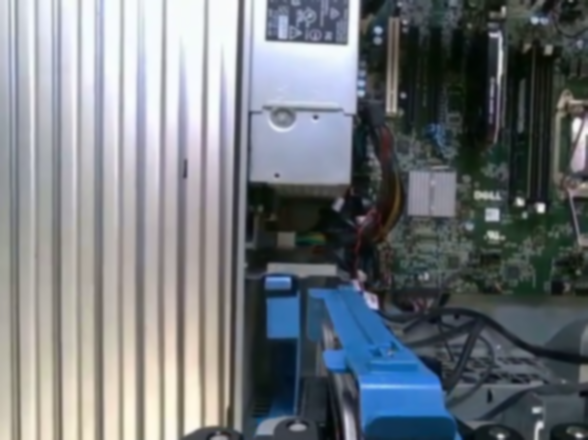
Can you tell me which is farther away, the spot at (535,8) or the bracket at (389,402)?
The spot at (535,8)
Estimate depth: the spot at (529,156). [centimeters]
44.3 centimeters
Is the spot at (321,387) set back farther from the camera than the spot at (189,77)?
No
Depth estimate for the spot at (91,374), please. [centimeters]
47.8 centimeters
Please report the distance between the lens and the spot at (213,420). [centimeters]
47.0 centimeters
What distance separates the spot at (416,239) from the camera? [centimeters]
44.7 centimeters
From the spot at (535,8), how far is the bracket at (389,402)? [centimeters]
47.2 centimeters
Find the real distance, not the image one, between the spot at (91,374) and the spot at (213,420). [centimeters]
13.1 centimeters
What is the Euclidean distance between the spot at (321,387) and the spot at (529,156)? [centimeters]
39.6 centimeters
